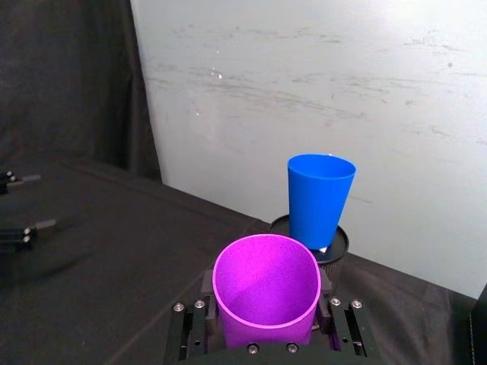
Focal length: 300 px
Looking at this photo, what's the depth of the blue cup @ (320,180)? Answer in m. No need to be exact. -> Around 0.26 metres.
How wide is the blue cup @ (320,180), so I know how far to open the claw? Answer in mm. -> My estimate is 51 millimetres.
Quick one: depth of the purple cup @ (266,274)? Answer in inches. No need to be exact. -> About 7 inches.
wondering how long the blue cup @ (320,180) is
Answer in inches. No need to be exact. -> About 4 inches.
